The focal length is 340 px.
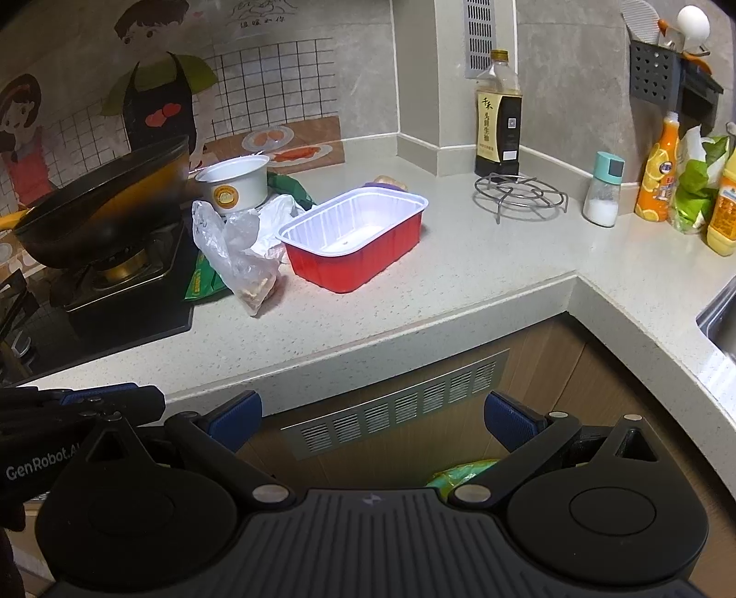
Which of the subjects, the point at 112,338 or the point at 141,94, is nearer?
the point at 112,338

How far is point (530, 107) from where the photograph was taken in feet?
1.87

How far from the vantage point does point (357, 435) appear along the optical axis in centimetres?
41.3

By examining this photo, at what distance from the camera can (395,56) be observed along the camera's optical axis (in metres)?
0.64

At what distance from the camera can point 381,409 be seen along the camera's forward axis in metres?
0.40

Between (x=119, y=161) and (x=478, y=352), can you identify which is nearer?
(x=478, y=352)

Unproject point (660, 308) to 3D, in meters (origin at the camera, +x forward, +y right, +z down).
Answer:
(0.299, 0.344, -0.003)

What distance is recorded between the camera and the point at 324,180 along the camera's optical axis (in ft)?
2.18

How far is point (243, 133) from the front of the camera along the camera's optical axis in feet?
2.12

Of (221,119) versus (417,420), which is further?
(221,119)

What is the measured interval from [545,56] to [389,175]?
424 mm

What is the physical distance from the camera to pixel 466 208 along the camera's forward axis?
1.690 feet

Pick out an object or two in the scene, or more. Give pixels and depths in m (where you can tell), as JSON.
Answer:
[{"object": "red tray", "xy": [357, 242]}, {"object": "wok", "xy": [101, 207], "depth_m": 0.289}, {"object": "wire rack", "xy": [520, 193]}]

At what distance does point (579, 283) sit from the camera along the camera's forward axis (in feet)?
1.14

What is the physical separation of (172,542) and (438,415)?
44.8 cm

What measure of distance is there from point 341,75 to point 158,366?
0.69m

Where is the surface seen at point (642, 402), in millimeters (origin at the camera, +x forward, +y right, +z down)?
(295, 315, 106)

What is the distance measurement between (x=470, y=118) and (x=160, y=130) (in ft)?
2.16
